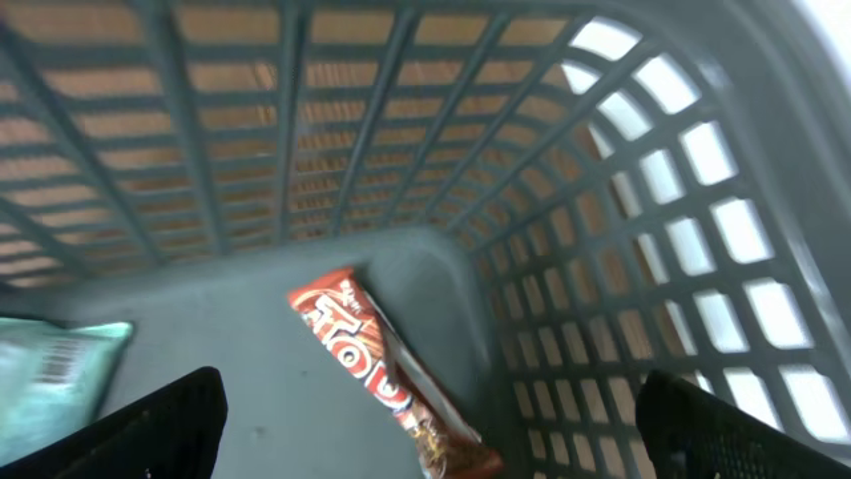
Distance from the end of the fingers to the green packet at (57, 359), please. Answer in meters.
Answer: My estimate: 0.247 metres.
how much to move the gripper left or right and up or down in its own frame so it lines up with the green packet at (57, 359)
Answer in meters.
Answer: It's 0.203 metres to the left and 0.089 metres down.
